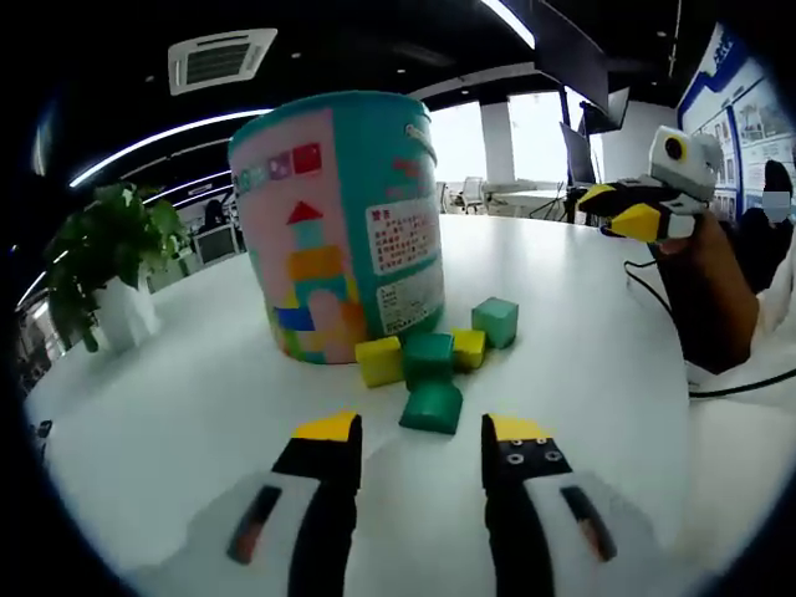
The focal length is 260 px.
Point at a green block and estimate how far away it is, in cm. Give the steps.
Position in the image: (432, 409)
Edges: (408, 401), (460, 411)
Span in pixels = √((460 - 408)² + (411 - 401)²) = 53 px
Real span ≈ 3.6 cm
Distance from the camera = focal length · real span / span in pixels = 260 · 3.6 / 53 = 17.7 cm
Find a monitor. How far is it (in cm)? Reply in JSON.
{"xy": [576, 158], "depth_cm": 85.9}
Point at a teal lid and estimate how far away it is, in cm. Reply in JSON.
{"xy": [327, 100], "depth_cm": 13.9}
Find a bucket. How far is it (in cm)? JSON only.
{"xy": [332, 171], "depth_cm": 16.1}
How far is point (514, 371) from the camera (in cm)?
22.0
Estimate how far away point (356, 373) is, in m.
0.233
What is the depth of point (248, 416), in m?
0.175
